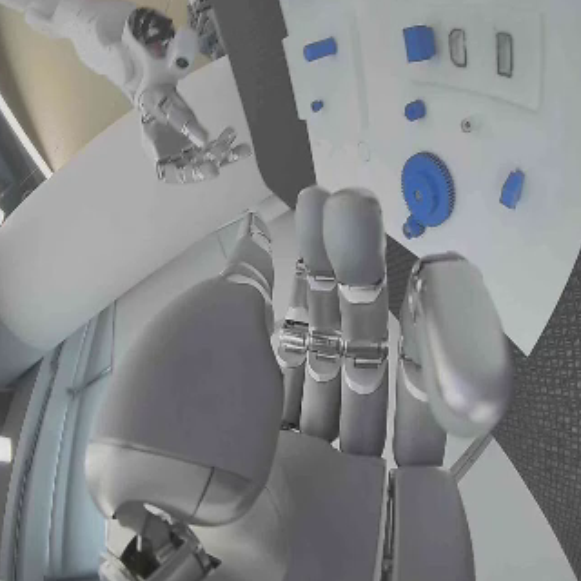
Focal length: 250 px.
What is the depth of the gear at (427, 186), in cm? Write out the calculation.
True span ≈ 6.0 cm
Edges: (426, 151), (430, 227)
Apparent span = √((430 − 426)² + (227 − 151)²) = 76 px
Depth = focal length × true span ÷ apparent span = 250 × 6.0 ÷ 76 = 19.7 cm
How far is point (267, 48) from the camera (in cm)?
36.9
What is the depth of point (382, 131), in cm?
23.2
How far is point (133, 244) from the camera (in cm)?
127.1
